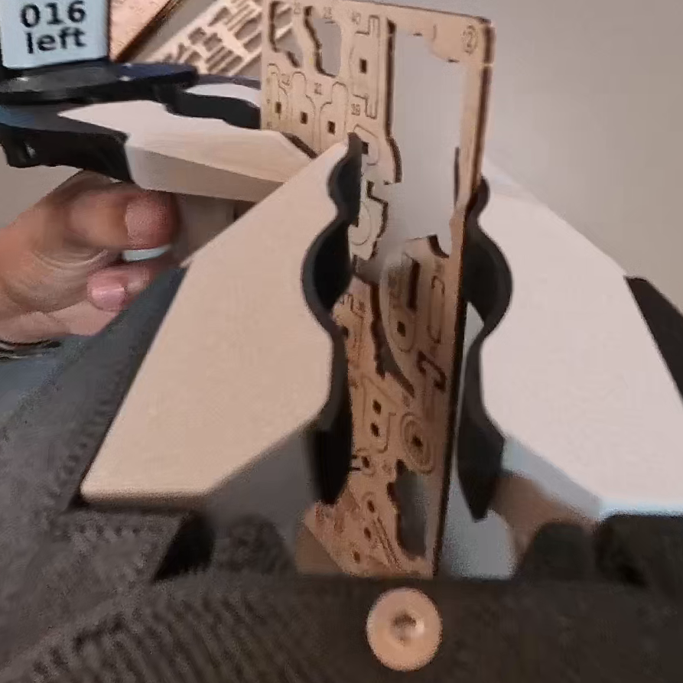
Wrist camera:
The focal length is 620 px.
### Say the depth of the spot at pixel (639, 662). Reply in plain English.
It's about 5.3 centimetres away.

### Ranking the spot at pixel (156, 401) and the spot at pixel (184, 219) by distance from the camera, which comes out farther? Reply in plain English.
I'd go with the spot at pixel (184, 219).

### Please report the distance between the lens and the spot at pixel (545, 571). Reply in plain English.
Maybe 6.1 centimetres.

### the depth at the spot at pixel (75, 53)? Reply in plain English.
24.4 centimetres.

